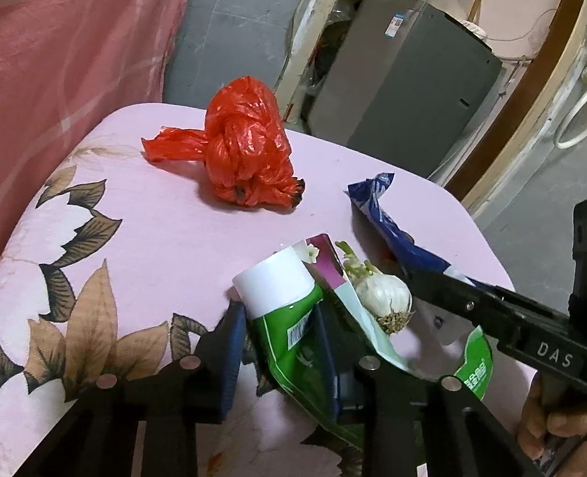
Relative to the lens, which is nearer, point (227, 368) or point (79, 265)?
point (227, 368)

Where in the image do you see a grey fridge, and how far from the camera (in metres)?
(403, 91), 0.849 metres

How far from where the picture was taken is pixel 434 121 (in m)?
0.95

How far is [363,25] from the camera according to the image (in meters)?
0.90

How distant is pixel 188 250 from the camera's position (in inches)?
5.44

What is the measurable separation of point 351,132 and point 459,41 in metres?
0.58

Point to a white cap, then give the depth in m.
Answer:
(275, 282), 0.108 m

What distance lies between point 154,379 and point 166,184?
0.422ft

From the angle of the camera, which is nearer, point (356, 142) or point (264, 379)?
point (264, 379)

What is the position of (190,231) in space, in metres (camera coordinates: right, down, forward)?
(-0.057, -0.004, 0.147)

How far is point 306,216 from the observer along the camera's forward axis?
19.3cm

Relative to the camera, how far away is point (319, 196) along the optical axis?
21.6cm

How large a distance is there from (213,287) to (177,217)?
0.160 ft

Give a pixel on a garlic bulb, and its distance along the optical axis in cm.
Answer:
(382, 296), 13.8 cm

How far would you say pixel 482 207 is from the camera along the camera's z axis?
78.5cm

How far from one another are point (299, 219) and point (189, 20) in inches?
17.71

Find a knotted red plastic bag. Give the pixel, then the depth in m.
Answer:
[246, 159], 0.141 m

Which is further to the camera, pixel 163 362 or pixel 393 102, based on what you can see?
pixel 393 102

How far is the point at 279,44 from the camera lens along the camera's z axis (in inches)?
16.74

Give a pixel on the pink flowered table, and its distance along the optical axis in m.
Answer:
[166, 250], 0.132 m

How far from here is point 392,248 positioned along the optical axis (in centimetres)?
17.6

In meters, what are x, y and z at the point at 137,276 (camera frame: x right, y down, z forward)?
(-0.073, 0.018, 0.116)
